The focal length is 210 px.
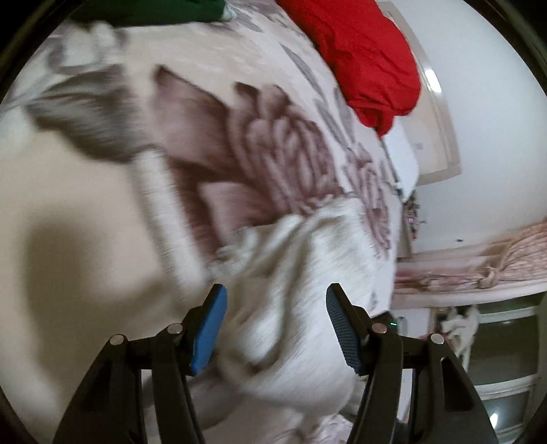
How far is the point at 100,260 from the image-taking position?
4.83 inches

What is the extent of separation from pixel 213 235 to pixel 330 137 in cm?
41.3

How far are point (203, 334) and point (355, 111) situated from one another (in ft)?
2.938

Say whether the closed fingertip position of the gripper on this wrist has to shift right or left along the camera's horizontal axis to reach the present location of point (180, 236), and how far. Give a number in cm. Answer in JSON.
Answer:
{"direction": "left", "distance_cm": 8.7}

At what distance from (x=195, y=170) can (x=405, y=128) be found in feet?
4.981

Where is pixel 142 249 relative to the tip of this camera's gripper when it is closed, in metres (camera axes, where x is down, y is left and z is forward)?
(-0.020, 0.112, 0.021)

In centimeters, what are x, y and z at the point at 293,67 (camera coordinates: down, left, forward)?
(-40.5, -5.0, 39.4)

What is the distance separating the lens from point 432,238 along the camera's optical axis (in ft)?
5.330

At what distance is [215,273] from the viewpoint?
0.201 metres

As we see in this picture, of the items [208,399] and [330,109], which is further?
[330,109]

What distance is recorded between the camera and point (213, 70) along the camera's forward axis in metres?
0.225

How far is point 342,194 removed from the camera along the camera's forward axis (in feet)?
1.566

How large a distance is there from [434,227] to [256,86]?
202.2 centimetres

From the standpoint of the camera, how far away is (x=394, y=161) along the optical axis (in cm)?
103.7

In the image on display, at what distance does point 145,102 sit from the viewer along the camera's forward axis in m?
0.156

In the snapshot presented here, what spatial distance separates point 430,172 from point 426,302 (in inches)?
39.88

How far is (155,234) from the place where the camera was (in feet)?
0.532

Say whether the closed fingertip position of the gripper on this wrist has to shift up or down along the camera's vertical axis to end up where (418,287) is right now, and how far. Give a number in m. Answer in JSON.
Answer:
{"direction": "down", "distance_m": 0.405}

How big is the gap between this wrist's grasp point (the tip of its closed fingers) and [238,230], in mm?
116

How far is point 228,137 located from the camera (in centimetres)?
23.6

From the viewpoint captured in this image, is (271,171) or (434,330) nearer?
(271,171)

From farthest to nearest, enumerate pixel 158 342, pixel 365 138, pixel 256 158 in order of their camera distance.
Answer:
pixel 365 138, pixel 256 158, pixel 158 342

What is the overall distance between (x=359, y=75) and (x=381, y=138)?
478 millimetres

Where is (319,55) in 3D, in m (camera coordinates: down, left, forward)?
(-0.658, -0.171, 0.556)

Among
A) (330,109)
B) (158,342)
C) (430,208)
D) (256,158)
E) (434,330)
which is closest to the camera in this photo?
(158,342)

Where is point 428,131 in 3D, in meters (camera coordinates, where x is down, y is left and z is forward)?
(-0.714, -1.100, 1.042)

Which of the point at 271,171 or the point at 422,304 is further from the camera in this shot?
the point at 422,304
